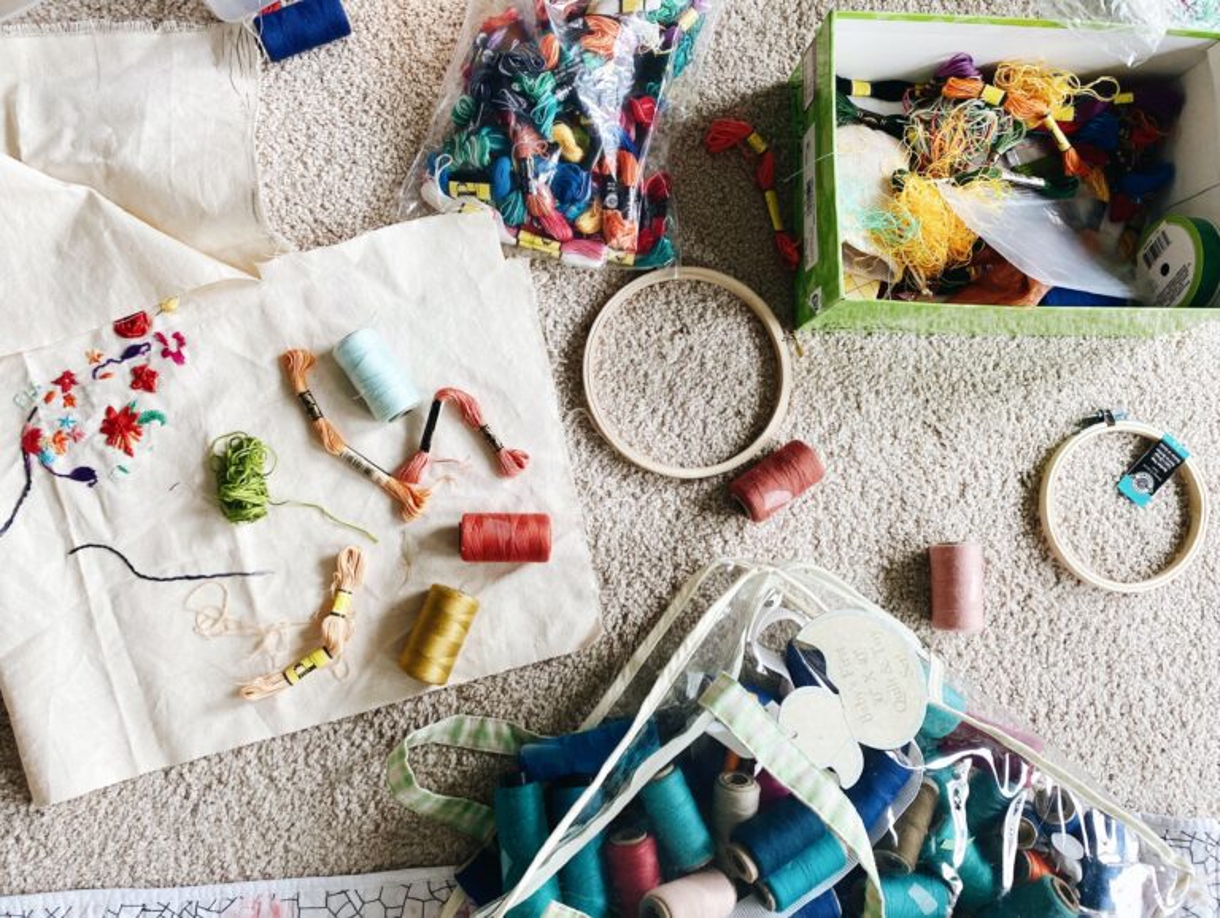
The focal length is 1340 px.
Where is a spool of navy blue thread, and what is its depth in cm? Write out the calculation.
Pixel: (580, 752)
Edge pixels: (521, 766), (655, 731)
Apparent size = √((655 − 521)² + (766 − 731)²) = 138 px
Physical size ≈ 9.8 cm
Distance = focal length × physical size ÷ apparent size = 1340 × 9.8 ÷ 138 = 95.2 cm
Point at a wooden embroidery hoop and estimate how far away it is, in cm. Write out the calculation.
Pixel: (774, 342)
Edge pixels: (602, 435), (771, 312)
Apparent size = √((771 − 602)² + (435 − 312)²) = 209 px
Physical size ≈ 15.8 cm
Distance = focal length × physical size ÷ apparent size = 1340 × 15.8 ÷ 209 = 101.3 cm
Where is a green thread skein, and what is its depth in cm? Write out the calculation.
Pixel: (251, 482)
Edge pixels: (212, 455), (375, 540)
Apparent size = √((375 − 212)² + (540 − 455)²) = 184 px
Physical size ≈ 13.2 cm
Distance = focal length × physical size ÷ apparent size = 1340 × 13.2 ÷ 184 = 96.1 cm
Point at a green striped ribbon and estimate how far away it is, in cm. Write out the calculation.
Pixel: (791, 769)
Edge pixels: (715, 683), (884, 912)
Apparent size = √((884 − 715)² + (912 − 683)²) = 285 px
Physical size ≈ 18.0 cm
Distance = focal length × physical size ÷ apparent size = 1340 × 18.0 ÷ 285 = 84.6 cm
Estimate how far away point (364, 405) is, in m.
0.981
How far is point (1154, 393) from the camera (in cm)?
106.1
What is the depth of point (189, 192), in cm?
95.9
